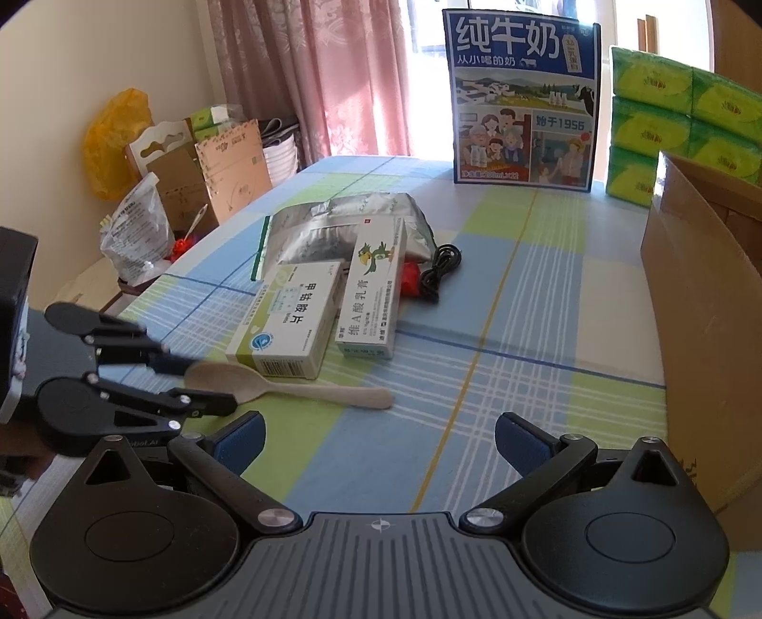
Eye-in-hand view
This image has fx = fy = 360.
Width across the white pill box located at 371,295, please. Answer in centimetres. roughly 4.2 cm
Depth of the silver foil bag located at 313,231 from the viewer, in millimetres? About 342 mm.
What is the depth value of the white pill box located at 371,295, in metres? Estimated at 0.272 m.
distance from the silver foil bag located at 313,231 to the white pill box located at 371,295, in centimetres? Estimated: 11.6 cm.
